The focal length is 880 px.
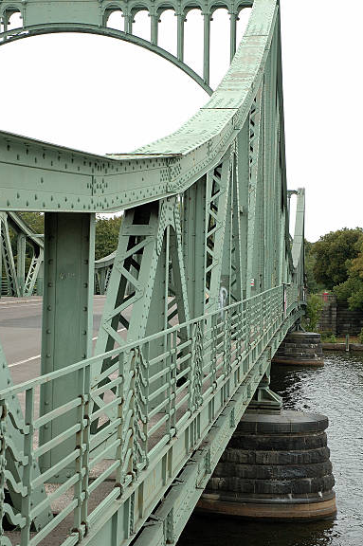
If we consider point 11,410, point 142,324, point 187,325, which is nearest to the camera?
point 11,410

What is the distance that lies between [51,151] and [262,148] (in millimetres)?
14532

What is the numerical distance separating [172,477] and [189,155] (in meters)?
2.93

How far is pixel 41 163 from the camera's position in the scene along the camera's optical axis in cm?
416

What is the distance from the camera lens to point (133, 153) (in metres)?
6.67

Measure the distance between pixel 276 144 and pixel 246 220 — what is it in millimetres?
11267

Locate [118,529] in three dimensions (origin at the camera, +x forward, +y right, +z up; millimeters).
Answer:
(4838, -341, -1399)

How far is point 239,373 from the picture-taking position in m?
11.6

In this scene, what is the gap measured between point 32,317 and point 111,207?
19964 mm

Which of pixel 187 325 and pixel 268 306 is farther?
pixel 268 306

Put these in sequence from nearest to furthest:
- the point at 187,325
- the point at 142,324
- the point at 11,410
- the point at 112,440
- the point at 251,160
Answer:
the point at 11,410
the point at 112,440
the point at 142,324
the point at 187,325
the point at 251,160

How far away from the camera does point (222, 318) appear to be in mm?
12691

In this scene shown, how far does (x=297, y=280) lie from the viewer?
5761cm

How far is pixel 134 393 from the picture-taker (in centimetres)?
500

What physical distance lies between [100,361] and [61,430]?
881mm

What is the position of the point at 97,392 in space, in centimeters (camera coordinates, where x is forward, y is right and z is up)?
(419, -40, -57)

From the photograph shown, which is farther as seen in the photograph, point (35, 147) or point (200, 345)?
point (200, 345)

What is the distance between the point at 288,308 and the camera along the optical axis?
115 ft

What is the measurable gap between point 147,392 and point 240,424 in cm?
1299

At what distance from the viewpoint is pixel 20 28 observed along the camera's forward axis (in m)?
17.5

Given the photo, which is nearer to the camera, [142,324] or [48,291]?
[48,291]

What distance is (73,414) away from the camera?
5.14 meters

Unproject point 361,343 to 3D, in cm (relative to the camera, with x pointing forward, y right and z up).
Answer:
(6266, 1275, -500)
